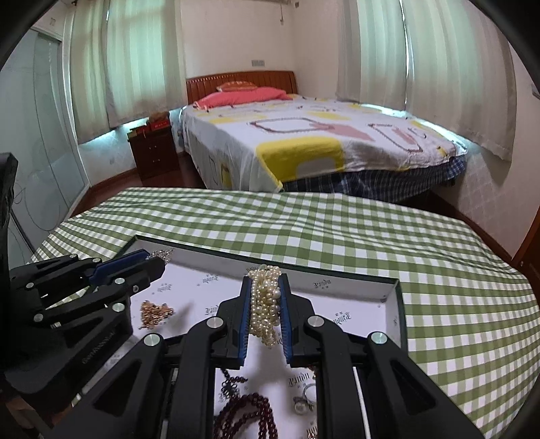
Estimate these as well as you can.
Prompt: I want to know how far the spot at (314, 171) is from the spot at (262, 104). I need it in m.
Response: 1.263 m

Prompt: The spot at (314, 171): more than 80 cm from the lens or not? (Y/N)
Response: N

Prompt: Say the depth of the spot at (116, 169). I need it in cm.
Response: 192.2 cm

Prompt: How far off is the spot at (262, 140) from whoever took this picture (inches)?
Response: 17.3 in

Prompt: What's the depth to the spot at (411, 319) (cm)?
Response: 16.4 cm

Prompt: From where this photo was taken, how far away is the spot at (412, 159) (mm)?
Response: 589 mm

